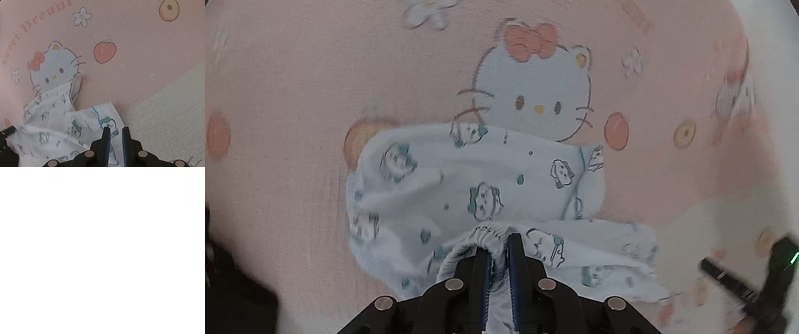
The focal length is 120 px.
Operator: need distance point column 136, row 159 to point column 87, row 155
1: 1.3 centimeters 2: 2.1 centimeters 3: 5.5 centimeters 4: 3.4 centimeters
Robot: 4
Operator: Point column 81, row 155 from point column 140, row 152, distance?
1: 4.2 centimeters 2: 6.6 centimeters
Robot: 1
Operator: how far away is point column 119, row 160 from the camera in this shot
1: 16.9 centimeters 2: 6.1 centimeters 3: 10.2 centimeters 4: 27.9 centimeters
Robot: 1
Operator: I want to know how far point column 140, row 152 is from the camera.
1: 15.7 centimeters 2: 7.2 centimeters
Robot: 2
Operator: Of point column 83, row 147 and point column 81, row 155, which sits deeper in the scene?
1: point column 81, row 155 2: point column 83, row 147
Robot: 2
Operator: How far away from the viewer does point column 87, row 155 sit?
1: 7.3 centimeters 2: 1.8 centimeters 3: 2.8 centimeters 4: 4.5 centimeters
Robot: 1
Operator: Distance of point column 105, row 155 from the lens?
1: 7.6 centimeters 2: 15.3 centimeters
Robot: 1
